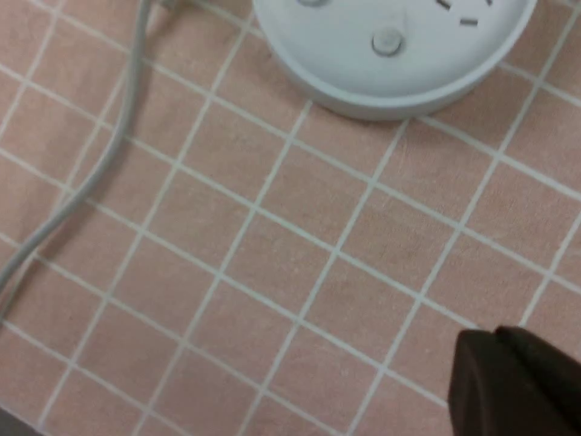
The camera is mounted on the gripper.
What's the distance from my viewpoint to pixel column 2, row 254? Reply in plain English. About 298 mm from the camera.
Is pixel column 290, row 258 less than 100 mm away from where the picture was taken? No.
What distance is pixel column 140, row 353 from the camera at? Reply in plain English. It's about 290 mm away.
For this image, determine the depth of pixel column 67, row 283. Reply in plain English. Approximately 295 mm.
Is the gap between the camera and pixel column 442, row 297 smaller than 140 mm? No.
